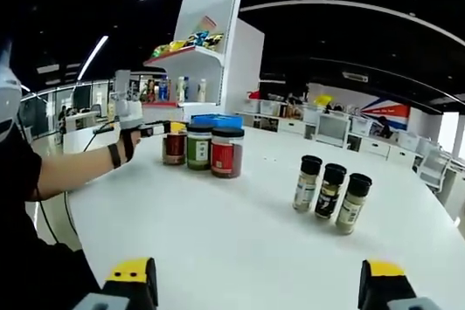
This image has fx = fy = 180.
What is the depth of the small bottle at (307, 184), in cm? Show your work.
Real size: about 11.3 cm
Opposite edges: (302, 211), (313, 155)
Size in pixels = sqrt((313 - 302)^2 + (211 - 155)^2) = 57 px
Depth = focal length * real size / size in pixels = 180 * 11.3 / 57 = 35.7 cm
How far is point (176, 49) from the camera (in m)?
1.03
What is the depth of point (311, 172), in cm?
33.0
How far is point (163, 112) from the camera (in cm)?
108.7
